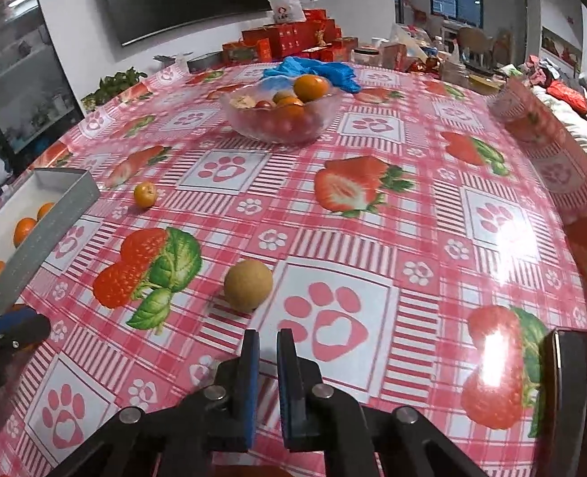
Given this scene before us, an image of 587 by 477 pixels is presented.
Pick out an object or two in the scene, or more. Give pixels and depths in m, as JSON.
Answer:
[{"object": "round brown fruit", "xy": [247, 283], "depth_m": 0.138}]

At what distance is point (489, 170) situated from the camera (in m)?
0.237

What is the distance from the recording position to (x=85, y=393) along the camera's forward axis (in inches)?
4.45

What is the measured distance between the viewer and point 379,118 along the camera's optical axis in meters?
0.312

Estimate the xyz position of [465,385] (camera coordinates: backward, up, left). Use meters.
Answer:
(-0.110, -0.073, -0.094)

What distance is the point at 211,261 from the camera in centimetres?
17.7

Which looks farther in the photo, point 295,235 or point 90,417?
point 295,235

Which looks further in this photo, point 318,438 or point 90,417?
point 90,417

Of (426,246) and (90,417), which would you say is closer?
(90,417)

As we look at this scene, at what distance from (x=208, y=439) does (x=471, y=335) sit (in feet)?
0.476

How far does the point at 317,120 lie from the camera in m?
0.247

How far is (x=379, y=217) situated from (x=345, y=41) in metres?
3.054

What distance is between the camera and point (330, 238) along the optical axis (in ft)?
0.598

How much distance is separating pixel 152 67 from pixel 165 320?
7.171ft

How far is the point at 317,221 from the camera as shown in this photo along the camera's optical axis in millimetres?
195

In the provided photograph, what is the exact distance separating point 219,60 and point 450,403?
7.847ft

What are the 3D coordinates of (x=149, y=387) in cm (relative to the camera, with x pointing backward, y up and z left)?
(-12.0, -8.0, 7.8)

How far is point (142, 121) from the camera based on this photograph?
1.331ft
